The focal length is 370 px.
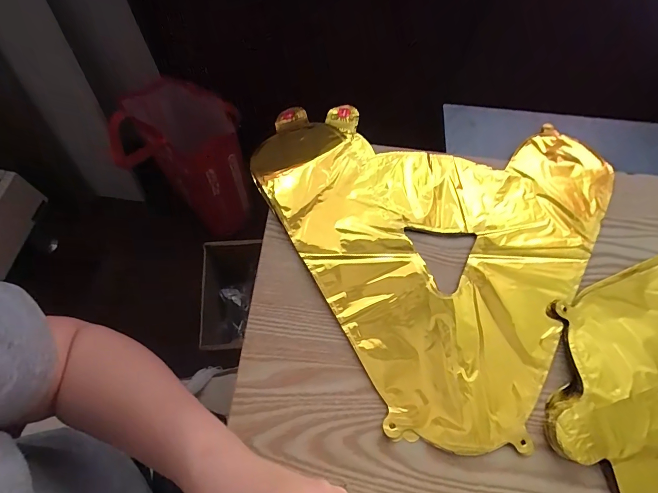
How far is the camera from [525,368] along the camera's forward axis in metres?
0.326

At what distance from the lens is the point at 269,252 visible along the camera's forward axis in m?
0.359

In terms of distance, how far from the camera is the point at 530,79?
1.882 feet

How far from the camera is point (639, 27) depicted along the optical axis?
536mm

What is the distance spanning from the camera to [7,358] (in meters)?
0.233

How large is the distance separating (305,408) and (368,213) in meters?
0.194

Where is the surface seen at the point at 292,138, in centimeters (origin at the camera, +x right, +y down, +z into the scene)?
(-4.3, -12.6, 42.9)

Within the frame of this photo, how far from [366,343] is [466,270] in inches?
4.86

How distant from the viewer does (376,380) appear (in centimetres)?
31.4

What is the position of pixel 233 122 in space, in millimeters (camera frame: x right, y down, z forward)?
(-245, -320, 945)

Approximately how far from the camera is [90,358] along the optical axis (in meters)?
0.292

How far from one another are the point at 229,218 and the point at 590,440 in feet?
3.793

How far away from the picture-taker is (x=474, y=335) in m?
0.334

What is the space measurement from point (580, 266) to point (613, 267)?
0.035 meters

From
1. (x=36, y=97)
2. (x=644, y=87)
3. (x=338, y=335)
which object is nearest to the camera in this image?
(x=338, y=335)

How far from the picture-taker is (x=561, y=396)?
12.55 inches

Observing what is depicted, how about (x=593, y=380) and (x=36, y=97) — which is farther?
(x=36, y=97)

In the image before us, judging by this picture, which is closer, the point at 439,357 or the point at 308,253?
the point at 439,357

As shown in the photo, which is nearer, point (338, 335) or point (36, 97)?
point (338, 335)

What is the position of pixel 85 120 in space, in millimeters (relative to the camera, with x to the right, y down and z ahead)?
(-683, -354, 1030)

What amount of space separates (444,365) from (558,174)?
0.265 metres

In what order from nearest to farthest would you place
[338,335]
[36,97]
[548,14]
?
1. [338,335]
2. [548,14]
3. [36,97]

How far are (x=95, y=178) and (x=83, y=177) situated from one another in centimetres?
7.1
